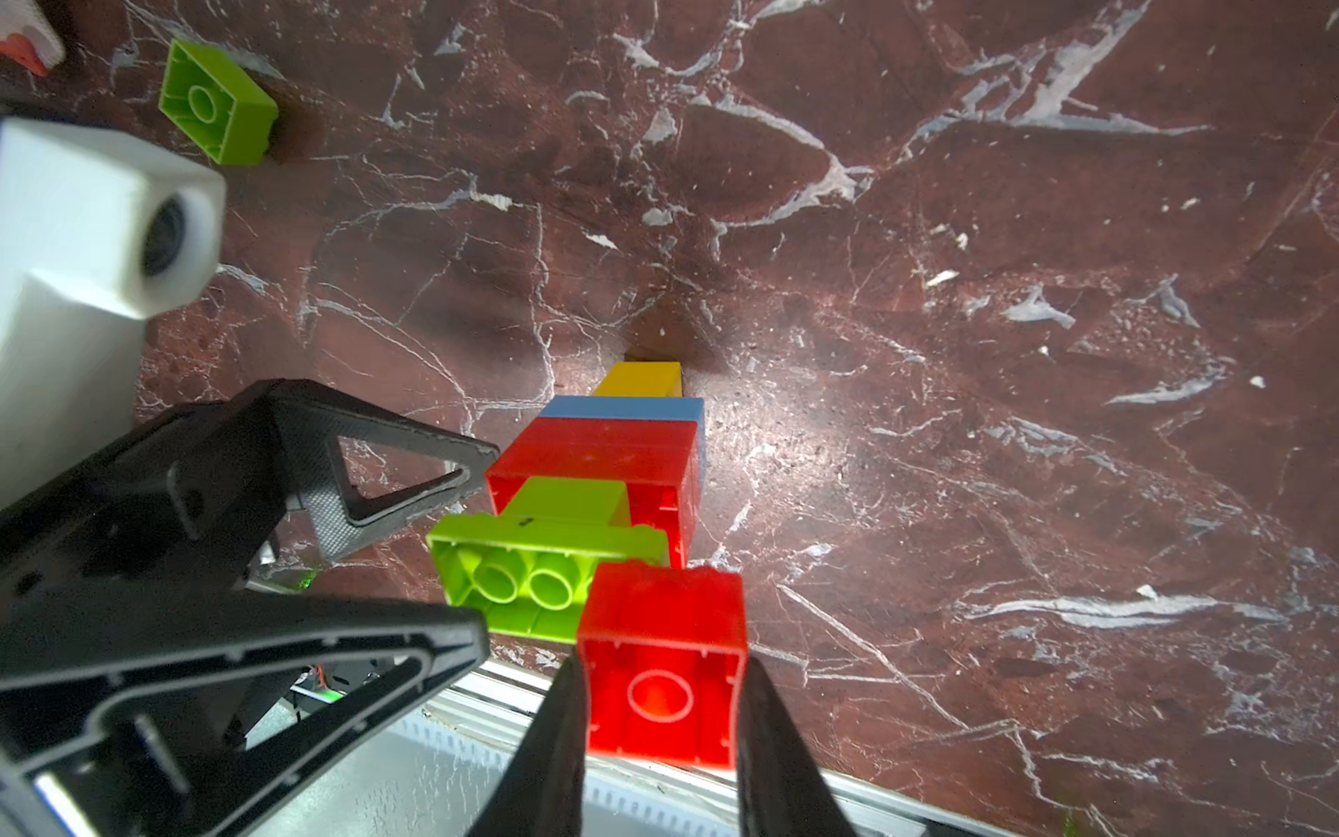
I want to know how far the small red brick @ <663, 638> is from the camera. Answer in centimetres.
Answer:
8.7 cm.
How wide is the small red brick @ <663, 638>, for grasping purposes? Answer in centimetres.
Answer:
3.2 cm.
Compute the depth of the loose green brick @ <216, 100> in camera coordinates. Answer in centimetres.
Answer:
20.4 cm.
